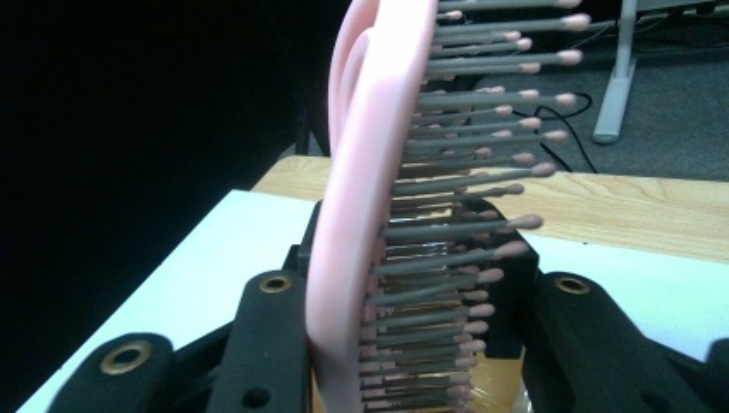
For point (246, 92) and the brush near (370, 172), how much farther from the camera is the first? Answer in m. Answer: approximately 1.222 meters
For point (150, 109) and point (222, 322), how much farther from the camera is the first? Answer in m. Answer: approximately 0.695 meters
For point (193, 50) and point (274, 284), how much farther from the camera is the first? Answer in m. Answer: approximately 1.013 meters
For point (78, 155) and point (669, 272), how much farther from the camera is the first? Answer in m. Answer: approximately 0.662 meters
